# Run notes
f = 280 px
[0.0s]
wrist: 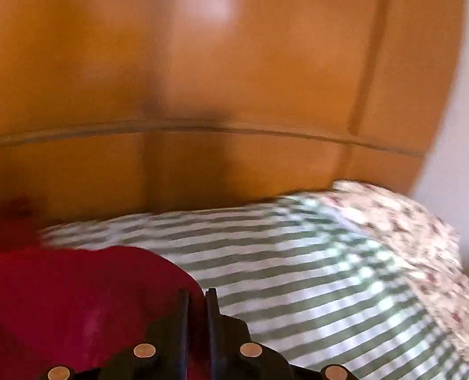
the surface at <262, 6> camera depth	331 millimeters
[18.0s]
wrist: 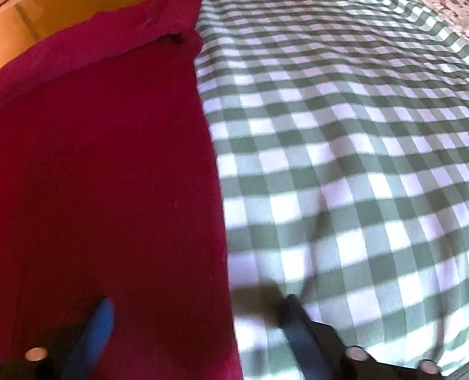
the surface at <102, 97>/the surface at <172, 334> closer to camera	The surface at <172, 334>
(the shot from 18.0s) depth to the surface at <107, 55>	246 millimeters
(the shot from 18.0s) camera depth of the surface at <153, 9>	284 millimeters
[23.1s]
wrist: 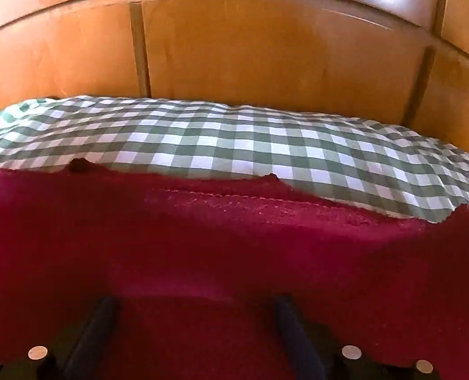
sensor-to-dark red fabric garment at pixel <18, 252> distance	102 millimeters
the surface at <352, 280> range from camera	115 millimeters
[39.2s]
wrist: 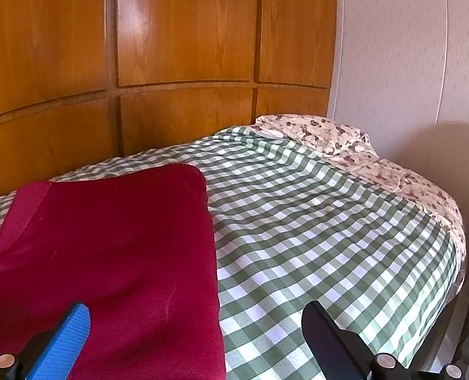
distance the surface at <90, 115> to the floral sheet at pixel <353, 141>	672 millimeters
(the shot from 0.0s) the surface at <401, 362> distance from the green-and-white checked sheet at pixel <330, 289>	136 millimeters
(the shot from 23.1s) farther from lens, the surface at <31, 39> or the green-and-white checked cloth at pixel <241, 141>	The surface at <31, 39>
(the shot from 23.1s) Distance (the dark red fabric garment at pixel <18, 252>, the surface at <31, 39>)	381 millimeters
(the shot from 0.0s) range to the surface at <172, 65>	342 millimeters
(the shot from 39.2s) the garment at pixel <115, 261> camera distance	184 millimeters
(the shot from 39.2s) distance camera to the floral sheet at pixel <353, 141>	732 millimeters
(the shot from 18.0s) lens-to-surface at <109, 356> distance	98 millimeters
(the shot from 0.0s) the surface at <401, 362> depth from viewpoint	231 millimeters
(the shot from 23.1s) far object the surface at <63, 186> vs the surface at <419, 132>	The surface at <419, 132>
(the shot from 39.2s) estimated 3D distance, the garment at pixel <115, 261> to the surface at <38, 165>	437 millimeters
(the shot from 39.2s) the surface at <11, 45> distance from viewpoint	335 millimeters
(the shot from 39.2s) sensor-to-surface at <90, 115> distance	505 millimeters
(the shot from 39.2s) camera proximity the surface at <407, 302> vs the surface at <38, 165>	The surface at <407, 302>
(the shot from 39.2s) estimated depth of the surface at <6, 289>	140 millimeters
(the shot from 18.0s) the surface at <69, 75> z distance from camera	243 millimeters
